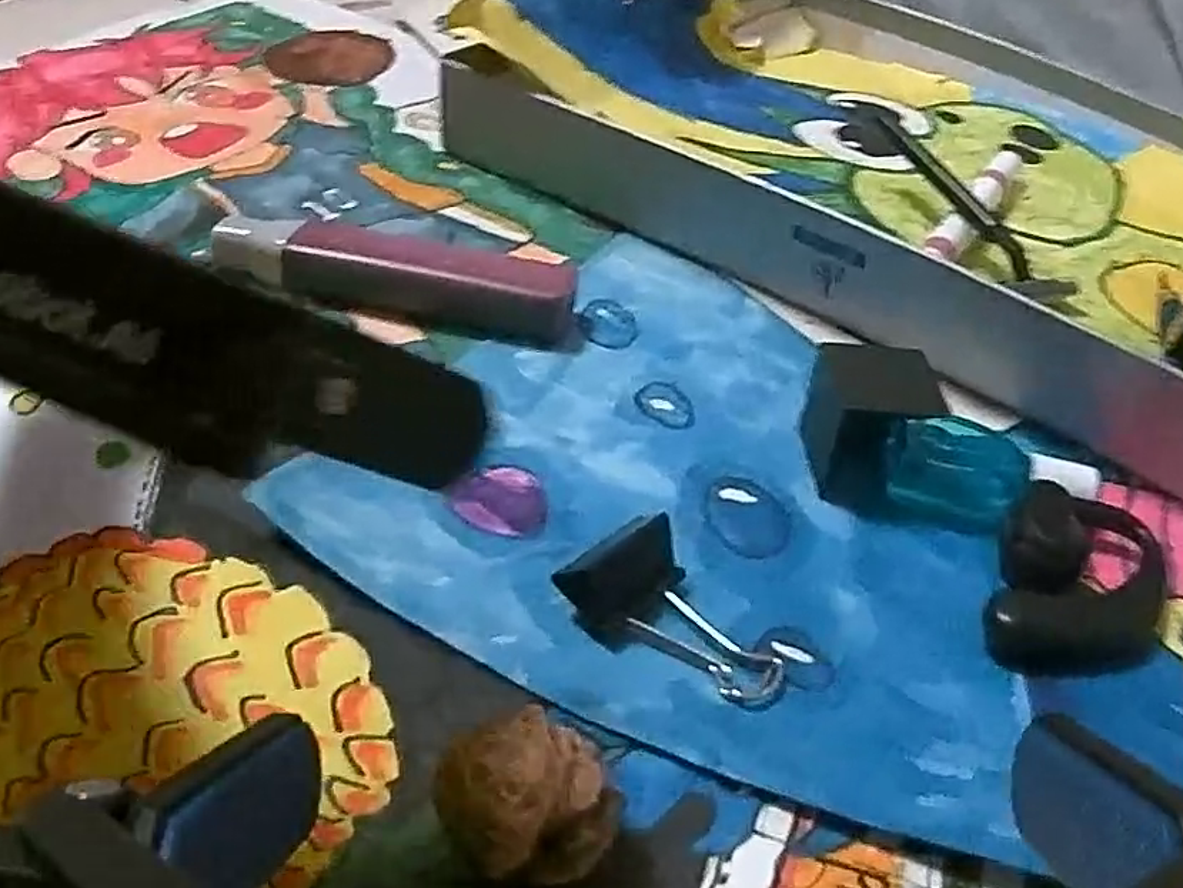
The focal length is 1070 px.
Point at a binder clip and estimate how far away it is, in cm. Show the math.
Position in the image: (627, 574)
Edges: (601, 541), (730, 703)
Apparent span = √((730 − 601)² + (703 − 541)²) = 207 px
Physical span ≈ 4.2 cm
Depth = focal length × physical span / apparent span = 1070 × 4.2 / 207 = 21.7 cm
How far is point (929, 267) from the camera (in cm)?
28.7
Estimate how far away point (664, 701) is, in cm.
20.3
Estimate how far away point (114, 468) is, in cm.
22.6
